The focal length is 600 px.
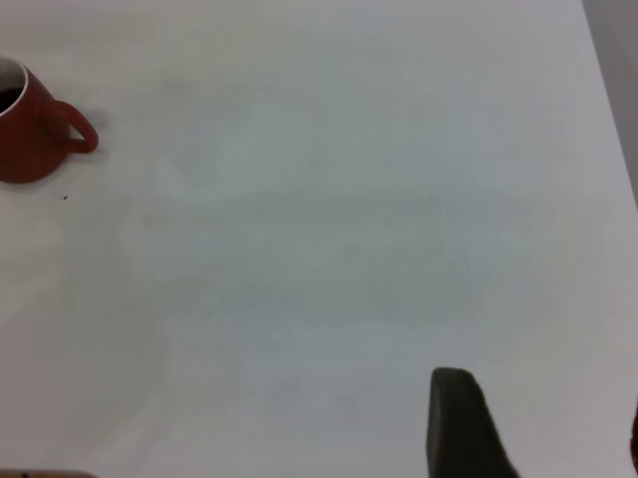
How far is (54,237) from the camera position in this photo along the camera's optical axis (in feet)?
1.605

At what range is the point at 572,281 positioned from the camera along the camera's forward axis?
46.4 cm

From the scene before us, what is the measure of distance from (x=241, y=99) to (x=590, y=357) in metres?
0.359

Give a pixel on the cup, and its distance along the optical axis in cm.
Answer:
[25, 123], 45.7 cm

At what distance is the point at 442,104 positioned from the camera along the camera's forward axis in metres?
0.549

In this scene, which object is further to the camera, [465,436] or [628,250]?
[628,250]

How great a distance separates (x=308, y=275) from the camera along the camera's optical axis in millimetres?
469

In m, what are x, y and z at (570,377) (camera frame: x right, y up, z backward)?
(0.180, -0.094, -0.428)

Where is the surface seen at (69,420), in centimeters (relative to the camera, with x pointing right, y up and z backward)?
(-16.7, -12.1, -42.0)

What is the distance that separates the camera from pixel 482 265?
1.546 feet

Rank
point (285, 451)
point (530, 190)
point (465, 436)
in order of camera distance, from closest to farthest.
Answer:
1. point (465, 436)
2. point (285, 451)
3. point (530, 190)

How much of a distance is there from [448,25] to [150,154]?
31.2cm

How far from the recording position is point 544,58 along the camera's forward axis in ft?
1.881

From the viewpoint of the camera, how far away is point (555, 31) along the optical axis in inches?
23.22

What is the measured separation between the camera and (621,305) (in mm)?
454

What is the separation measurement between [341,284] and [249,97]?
206 millimetres

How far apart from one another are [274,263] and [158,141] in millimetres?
160
